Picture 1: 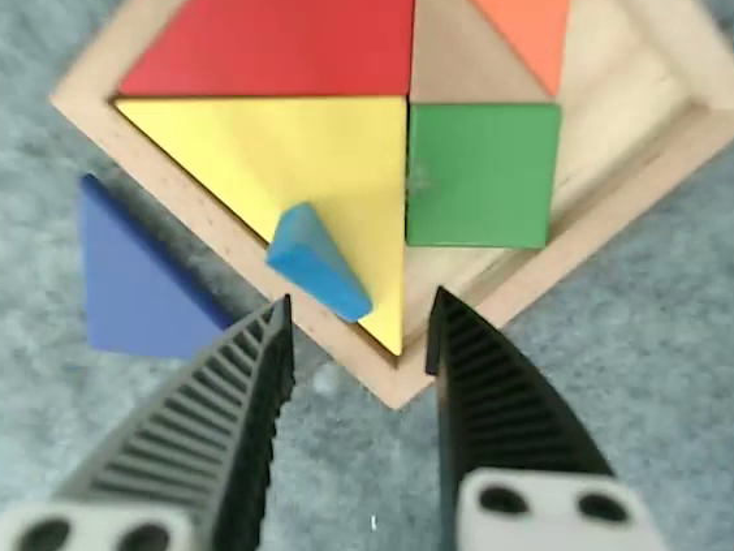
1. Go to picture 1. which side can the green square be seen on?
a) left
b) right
b
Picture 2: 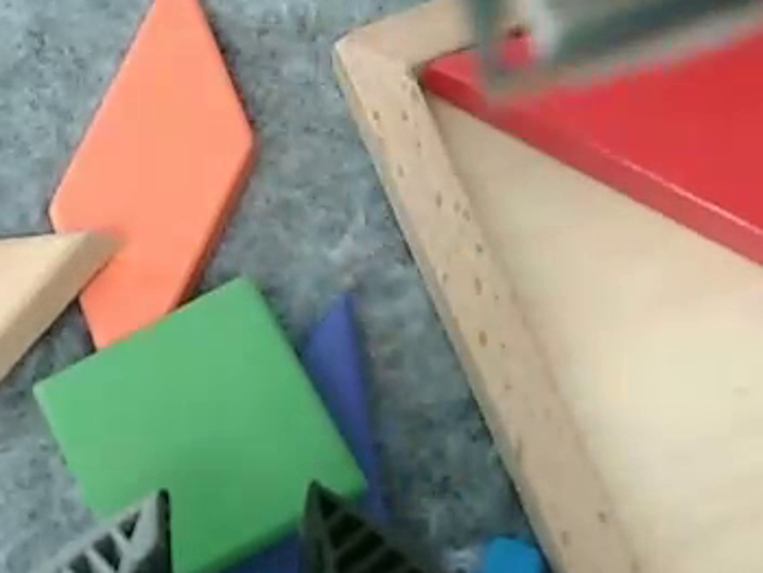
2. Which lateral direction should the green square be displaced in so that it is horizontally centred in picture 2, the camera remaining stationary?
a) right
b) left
a
